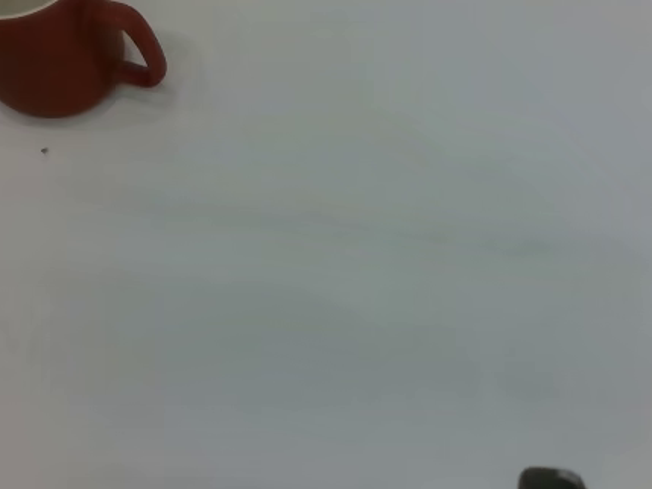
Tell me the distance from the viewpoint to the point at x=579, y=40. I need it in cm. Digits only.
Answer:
62.5
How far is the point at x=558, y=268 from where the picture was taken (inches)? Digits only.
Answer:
21.0
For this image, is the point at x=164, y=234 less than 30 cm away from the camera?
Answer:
no
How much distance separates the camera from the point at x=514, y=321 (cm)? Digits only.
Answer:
51.9
